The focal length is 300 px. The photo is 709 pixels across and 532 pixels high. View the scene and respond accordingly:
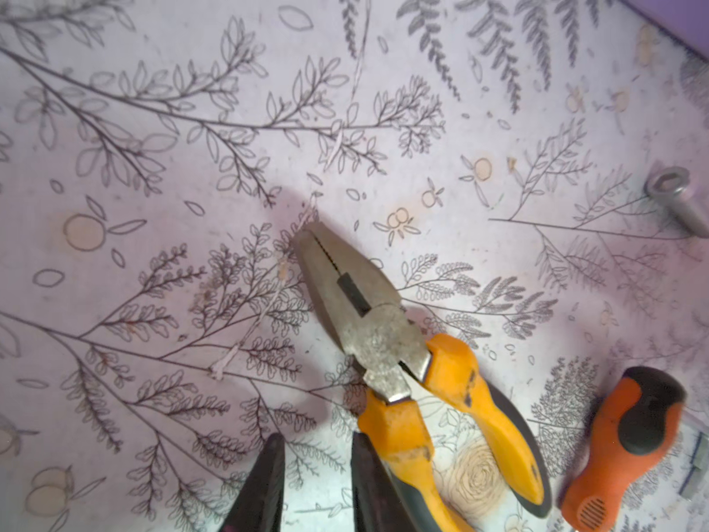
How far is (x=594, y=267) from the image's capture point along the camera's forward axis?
0.531 ft

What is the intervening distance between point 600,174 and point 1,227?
223mm

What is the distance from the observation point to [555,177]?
0.472ft

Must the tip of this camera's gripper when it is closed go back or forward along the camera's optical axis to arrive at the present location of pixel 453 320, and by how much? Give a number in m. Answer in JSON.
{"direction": "forward", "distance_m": 0.035}

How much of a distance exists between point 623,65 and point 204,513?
0.243m

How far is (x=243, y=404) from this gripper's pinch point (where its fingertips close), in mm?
27

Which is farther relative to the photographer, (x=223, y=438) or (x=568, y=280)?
(x=568, y=280)

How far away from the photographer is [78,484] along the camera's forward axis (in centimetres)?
7.3

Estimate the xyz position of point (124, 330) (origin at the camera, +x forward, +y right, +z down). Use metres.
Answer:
(0.075, -0.064, 0.017)

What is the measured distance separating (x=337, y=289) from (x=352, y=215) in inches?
1.12

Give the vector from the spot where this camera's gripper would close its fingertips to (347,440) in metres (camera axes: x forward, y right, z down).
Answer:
(0.018, 0.009, 0.007)

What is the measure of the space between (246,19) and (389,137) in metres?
0.054

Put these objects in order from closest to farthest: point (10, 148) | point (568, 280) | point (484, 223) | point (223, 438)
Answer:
point (10, 148) → point (223, 438) → point (484, 223) → point (568, 280)

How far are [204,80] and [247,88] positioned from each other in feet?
0.037

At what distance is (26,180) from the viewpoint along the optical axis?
6.4 centimetres

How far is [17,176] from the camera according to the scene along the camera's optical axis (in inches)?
2.51

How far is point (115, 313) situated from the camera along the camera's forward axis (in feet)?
0.244

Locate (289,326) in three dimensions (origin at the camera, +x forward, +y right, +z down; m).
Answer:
(0.096, -0.022, 0.019)

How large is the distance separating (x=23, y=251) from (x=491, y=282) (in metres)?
0.156

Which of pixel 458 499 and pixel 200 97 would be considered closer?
pixel 200 97

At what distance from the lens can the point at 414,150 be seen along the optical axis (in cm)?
11.2

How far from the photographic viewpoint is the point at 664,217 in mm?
183

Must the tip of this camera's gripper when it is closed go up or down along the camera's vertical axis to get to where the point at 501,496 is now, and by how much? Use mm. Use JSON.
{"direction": "down", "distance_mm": 50}

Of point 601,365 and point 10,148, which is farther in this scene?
point 601,365

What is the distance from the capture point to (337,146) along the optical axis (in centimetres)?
9.9

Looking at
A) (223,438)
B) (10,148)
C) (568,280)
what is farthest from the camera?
(568,280)

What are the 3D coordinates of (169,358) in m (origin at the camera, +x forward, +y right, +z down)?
(0.081, -0.055, 0.026)
